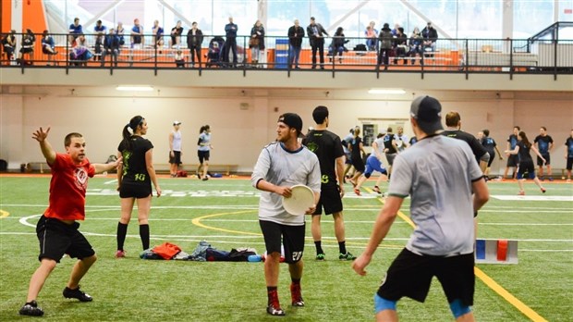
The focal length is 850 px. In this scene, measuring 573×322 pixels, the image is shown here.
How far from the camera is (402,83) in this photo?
112 ft

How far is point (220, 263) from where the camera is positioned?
1162 cm

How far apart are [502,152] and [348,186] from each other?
1180 centimetres

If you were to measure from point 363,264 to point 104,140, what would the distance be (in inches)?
1349

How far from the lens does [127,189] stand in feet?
38.9

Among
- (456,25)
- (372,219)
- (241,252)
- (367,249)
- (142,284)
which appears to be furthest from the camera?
(456,25)

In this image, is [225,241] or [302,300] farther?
[225,241]

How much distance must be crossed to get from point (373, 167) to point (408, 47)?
39.9ft

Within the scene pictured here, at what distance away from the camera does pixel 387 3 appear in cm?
4059

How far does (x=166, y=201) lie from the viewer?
2195 cm

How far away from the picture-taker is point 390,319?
223 inches

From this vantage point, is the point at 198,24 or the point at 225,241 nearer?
the point at 225,241

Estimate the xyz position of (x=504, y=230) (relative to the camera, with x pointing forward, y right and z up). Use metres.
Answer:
(16.05, 4.11, -1.32)

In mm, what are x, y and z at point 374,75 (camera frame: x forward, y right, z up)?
(34375, 3574, 3462)

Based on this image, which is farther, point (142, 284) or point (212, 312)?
point (142, 284)

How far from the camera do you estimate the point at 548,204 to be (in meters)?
22.1

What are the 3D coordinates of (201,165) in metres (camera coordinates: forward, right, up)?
(32.53, -3.28, -0.16)

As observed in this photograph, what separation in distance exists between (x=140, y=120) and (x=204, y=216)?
6.45m

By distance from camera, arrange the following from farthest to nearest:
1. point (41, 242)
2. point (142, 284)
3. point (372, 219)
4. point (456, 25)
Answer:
point (456, 25), point (372, 219), point (142, 284), point (41, 242)

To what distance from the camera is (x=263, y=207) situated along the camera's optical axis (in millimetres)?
8484

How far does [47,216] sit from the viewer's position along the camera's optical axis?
27.8 ft

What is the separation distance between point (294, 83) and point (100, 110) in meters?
9.78

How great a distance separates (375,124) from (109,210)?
2080 centimetres
